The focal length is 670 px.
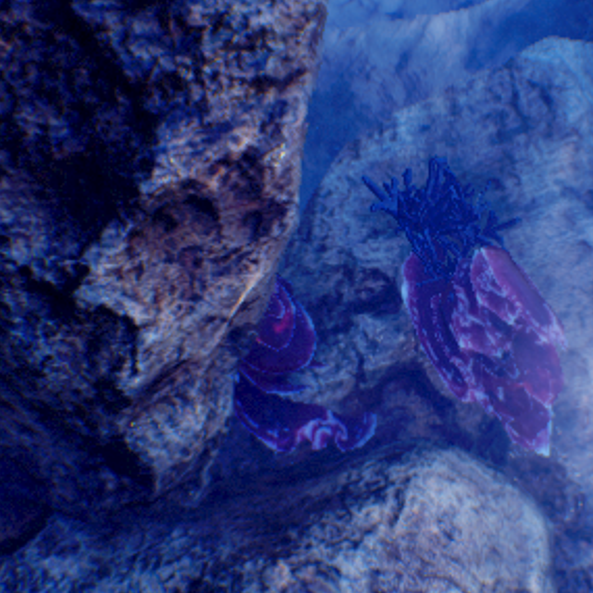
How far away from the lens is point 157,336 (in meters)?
2.96

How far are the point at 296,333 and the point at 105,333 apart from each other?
6.00 feet

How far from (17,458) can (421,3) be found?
25.5 ft

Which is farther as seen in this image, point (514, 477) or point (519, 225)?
point (519, 225)

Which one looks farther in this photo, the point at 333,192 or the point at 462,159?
the point at 462,159

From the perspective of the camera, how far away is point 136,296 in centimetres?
281

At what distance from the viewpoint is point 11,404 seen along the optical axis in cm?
332

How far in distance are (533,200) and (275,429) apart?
8.90 feet

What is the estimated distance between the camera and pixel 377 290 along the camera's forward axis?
186 inches

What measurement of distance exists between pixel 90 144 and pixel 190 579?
1.99 m

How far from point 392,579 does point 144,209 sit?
80.1 inches

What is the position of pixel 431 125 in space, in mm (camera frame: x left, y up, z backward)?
(-1130, 1406, -5338)

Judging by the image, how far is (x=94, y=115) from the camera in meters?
2.65

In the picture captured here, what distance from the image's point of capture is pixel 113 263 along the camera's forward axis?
2.71 metres

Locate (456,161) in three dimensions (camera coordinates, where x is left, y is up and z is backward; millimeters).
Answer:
(-1343, 1124, -5346)

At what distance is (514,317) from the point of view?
13.8 ft

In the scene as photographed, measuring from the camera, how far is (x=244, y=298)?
329cm

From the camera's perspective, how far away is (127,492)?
3540 millimetres

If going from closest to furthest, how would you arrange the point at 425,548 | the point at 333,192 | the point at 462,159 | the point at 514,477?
the point at 425,548 → the point at 514,477 → the point at 333,192 → the point at 462,159

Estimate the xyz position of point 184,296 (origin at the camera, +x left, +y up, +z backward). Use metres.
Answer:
(0.45, 0.00, -3.03)

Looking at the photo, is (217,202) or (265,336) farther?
(265,336)

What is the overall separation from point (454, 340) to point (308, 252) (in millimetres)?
1238

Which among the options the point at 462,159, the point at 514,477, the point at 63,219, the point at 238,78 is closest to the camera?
the point at 238,78
